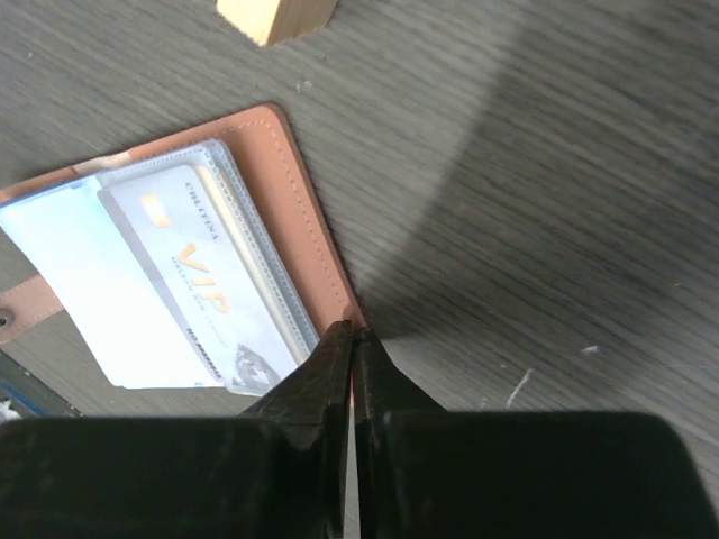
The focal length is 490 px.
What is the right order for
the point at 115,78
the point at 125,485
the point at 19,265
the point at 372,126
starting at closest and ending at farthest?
the point at 125,485
the point at 372,126
the point at 115,78
the point at 19,265

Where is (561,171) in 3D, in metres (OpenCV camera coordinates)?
(0.040, -0.020, 0.097)

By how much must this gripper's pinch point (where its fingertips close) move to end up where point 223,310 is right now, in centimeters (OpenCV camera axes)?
(-4.2, -0.6, 1.1)

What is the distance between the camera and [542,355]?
12.4 cm

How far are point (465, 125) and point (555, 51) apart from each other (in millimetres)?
22

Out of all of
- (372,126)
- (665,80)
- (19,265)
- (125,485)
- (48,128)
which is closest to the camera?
(125,485)

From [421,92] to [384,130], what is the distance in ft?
0.042

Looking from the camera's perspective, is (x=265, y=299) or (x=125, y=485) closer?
(x=125, y=485)

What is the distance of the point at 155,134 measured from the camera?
0.150 meters

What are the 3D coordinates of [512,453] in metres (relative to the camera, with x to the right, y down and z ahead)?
(0.010, 0.012, 0.032)

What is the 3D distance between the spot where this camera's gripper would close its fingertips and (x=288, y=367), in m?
0.027

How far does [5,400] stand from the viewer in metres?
0.417

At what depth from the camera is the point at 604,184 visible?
95 millimetres

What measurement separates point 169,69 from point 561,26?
0.330 feet

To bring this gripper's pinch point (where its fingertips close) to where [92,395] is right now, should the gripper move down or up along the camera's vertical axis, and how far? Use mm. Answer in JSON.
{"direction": "down", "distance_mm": 62}

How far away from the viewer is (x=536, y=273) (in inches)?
4.41

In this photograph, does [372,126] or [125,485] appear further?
[372,126]

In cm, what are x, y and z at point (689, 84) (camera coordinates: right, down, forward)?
(5.5, -3.1, 8.0)

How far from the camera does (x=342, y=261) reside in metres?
0.140

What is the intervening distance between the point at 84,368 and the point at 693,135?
1.049 feet

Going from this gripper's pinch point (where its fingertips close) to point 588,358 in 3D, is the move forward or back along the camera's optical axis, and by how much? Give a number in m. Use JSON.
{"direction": "back", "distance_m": 0.032}

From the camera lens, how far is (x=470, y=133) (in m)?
0.102

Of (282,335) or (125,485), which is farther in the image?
(282,335)

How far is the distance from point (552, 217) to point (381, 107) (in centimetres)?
4.4

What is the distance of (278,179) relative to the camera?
0.129 meters

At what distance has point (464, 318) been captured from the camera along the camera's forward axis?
0.425 ft

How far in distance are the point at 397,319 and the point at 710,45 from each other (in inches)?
3.70
